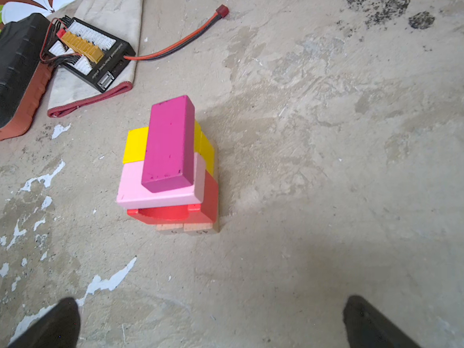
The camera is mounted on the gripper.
Q1. In a left-right mirrored copy of this photo, which side shows the yellow block at (135, 149), left or right?
A1. Right

Q2. If the yellow block at (135, 149) slid sideways at a constant speed, which way, left or right, would get it out of the photo sooner?
A2. Left

